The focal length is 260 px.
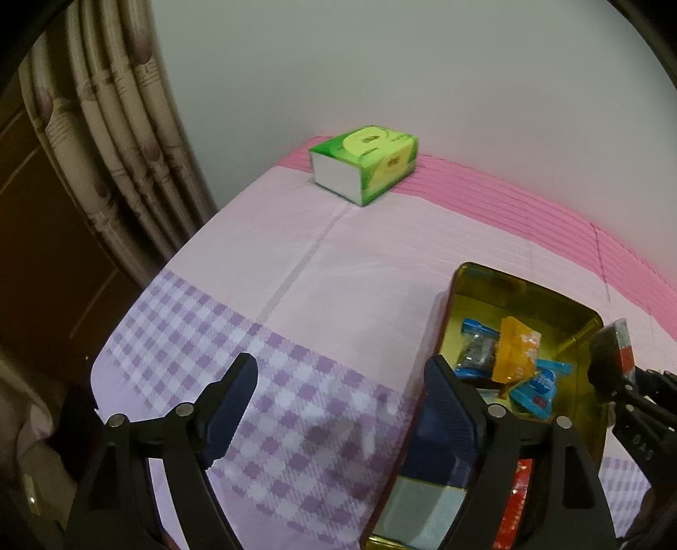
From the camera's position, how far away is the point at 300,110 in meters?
0.450

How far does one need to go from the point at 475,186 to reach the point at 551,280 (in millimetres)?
190

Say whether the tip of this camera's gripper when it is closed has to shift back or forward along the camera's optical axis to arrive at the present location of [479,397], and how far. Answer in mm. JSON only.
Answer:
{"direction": "back", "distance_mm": 55}

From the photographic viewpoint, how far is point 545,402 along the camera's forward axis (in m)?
0.147

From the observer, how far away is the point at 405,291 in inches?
9.71

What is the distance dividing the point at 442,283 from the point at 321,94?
424 millimetres

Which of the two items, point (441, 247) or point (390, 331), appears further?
point (441, 247)

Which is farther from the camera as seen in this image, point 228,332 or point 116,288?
point 116,288

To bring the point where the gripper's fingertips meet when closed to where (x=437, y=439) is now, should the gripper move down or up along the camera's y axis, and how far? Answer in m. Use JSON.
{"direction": "down", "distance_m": 0.063}

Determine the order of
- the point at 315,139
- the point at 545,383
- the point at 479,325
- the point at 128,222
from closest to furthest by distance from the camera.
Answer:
the point at 545,383 → the point at 479,325 → the point at 315,139 → the point at 128,222

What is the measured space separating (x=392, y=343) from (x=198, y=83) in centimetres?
79.0

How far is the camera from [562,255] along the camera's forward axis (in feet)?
0.862

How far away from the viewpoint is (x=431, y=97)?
1.059 ft

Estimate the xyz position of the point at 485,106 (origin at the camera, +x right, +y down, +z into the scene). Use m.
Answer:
(0.229, -0.283, 0.286)

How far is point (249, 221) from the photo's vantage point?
325 mm

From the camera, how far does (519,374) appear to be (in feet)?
0.487

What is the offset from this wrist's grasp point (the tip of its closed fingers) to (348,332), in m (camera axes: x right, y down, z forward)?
(0.008, 0.005, 0.095)

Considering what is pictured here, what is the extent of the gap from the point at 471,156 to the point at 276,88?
1.369 feet

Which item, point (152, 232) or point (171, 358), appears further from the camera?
point (152, 232)

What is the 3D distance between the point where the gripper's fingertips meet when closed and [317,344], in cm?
9.2

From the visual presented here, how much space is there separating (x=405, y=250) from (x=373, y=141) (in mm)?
165

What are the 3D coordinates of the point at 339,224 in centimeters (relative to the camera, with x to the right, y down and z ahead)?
(0.0, -7.6, 30.8)

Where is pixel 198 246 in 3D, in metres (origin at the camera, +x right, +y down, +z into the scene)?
(-0.187, -0.054, 0.305)

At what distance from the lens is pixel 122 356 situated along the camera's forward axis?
215mm

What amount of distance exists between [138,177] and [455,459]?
0.942 m

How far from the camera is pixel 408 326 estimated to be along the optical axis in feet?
0.739

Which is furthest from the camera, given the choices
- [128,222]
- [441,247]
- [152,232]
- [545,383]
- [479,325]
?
[152,232]
